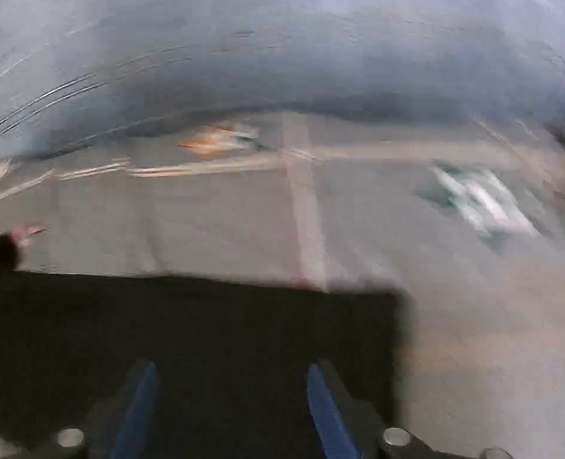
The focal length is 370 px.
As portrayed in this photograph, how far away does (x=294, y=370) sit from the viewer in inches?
6.88

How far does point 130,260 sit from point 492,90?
1.508ft

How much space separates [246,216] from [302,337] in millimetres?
120

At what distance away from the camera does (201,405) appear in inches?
6.47

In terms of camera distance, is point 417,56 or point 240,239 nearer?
point 240,239

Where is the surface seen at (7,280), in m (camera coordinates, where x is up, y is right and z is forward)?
(-0.036, -0.219, 0.231)

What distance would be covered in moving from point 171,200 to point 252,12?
0.25 metres

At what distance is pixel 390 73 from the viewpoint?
15.60 inches

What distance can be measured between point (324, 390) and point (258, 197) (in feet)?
0.69

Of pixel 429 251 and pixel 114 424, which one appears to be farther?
pixel 429 251

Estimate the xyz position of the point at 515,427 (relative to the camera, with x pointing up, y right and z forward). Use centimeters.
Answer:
(-10.2, 13.5, 15.1)

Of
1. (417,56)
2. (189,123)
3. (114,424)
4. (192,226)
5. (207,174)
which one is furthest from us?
(189,123)

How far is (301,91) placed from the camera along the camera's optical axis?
421 millimetres

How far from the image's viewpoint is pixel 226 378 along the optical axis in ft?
0.57

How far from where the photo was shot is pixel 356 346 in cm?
18.0

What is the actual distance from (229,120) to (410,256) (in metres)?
0.30

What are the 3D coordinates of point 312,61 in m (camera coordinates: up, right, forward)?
(0.197, 0.040, 0.397)

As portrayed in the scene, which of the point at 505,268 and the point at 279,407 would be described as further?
the point at 505,268

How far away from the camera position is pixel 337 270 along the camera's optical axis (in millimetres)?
234

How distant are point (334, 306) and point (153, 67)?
0.37 metres

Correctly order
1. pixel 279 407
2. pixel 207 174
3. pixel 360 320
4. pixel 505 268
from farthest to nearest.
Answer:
pixel 207 174
pixel 505 268
pixel 360 320
pixel 279 407

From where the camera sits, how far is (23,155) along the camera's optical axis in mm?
461

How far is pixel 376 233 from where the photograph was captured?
0.25m
